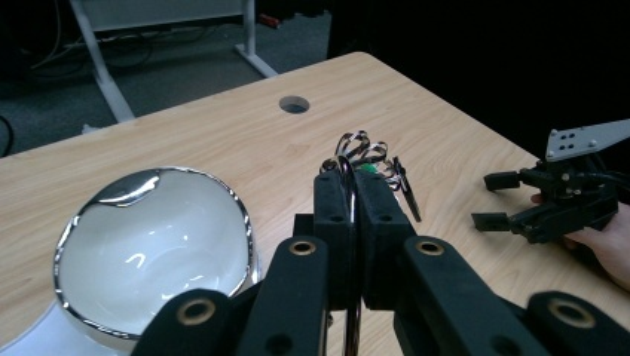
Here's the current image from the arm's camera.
Find the distance between the spot at (559, 242) and the camera. [millimeters]
402
In this picture, how far from the camera is the spot at (422, 212) (millimeters)?
402
please estimate depth for the white bowl seen at (149, 245)
[millimeters]
281
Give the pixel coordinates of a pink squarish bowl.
no pink squarish bowl in this image
